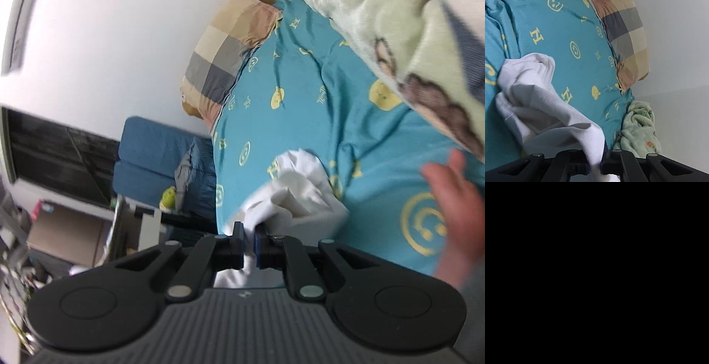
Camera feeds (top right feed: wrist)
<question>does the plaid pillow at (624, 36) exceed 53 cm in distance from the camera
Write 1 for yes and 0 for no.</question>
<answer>1</answer>
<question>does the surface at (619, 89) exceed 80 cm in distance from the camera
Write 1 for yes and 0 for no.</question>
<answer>1</answer>
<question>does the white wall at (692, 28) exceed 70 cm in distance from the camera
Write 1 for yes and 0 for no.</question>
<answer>1</answer>
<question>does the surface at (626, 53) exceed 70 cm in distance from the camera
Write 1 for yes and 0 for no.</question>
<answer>1</answer>
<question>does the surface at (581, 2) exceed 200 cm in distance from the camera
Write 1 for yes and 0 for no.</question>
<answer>0</answer>
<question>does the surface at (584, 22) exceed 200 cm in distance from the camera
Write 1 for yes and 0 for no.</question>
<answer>0</answer>
